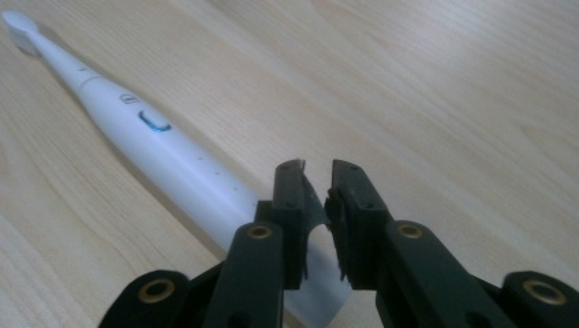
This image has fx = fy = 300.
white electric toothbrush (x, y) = (x=146, y=140)
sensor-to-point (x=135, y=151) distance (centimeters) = 13.4
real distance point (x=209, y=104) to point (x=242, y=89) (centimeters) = 2.0
